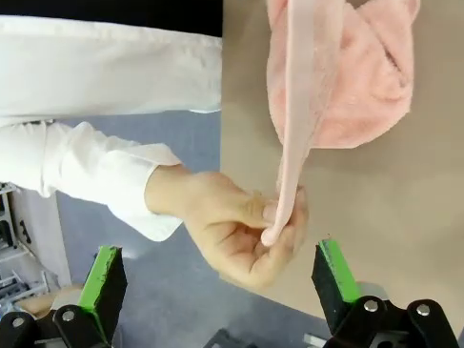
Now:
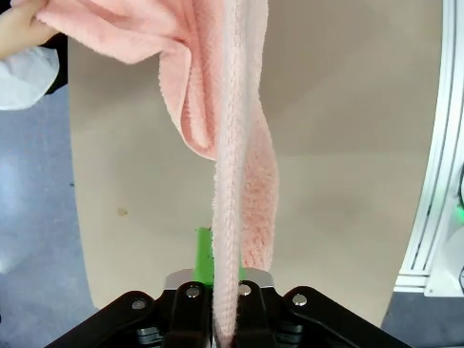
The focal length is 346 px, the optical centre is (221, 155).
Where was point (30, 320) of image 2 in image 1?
[149, 306]
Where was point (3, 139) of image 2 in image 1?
[150, 137]
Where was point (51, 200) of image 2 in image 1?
hidden
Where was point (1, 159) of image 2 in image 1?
hidden
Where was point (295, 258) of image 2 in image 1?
[397, 246]
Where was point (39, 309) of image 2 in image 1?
[161, 296]
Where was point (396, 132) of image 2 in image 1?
out of view
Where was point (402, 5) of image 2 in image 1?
out of view
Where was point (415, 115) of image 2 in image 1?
out of view
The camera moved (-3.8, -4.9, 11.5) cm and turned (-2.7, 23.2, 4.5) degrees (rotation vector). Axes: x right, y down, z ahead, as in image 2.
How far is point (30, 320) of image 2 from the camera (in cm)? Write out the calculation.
Same point in image 1: (149, 306)
Lens distortion: too large to triangulate
Estimated depth ≈ 211.6 cm
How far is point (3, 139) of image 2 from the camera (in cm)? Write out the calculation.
Same point in image 1: (150, 137)
Lens distortion: too large to triangulate
Estimated depth ≈ 171.8 cm
